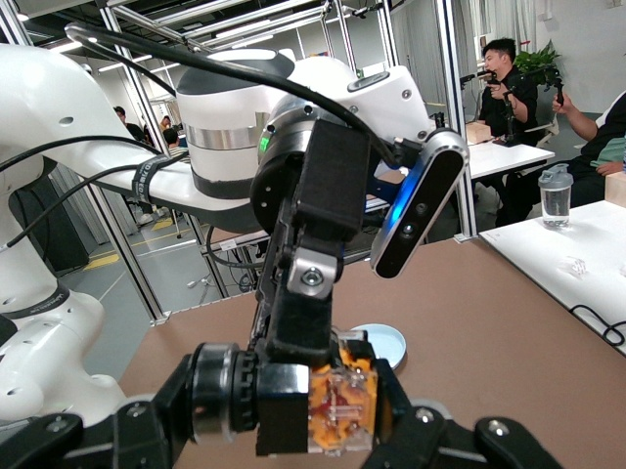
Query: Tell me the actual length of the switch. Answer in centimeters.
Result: Approx. 3.6 cm
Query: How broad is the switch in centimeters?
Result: Approx. 2.3 cm
